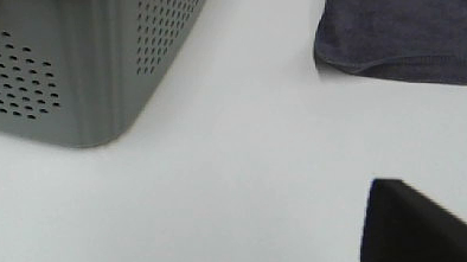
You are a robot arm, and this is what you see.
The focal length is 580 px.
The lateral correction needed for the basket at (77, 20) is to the left.
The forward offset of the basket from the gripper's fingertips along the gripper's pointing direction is twenty centimetres.
